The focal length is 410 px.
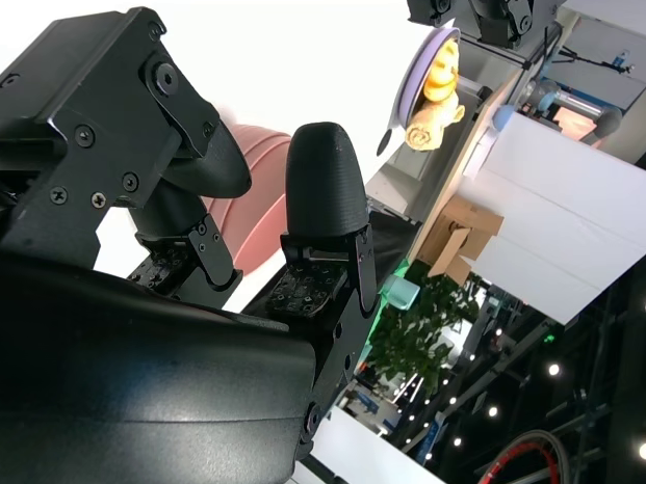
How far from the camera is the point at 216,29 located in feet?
0.875

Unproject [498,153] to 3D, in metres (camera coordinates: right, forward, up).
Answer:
(0.852, 1.977, 0.431)

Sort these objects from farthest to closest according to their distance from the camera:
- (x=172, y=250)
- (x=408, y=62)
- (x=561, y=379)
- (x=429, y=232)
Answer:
(x=561, y=379)
(x=429, y=232)
(x=408, y=62)
(x=172, y=250)

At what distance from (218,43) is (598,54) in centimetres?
353.0

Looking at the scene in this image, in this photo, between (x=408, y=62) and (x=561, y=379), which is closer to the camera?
(x=408, y=62)

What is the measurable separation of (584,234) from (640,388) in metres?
2.151

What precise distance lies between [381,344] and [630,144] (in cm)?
275.7

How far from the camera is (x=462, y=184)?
2150 millimetres

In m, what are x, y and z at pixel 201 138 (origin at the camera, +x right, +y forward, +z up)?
(-0.028, 0.093, 0.024)

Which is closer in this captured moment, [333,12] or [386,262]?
[333,12]

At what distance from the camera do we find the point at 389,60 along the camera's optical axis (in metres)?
0.583

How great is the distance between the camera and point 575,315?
235.0 cm

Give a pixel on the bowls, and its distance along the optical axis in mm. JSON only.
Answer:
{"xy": [262, 203], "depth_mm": 274}

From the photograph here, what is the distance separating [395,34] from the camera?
1.816ft

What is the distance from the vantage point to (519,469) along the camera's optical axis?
4.395 metres

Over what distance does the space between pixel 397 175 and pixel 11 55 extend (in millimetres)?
1941

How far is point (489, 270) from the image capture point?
7.924 ft

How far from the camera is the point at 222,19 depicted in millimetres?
266
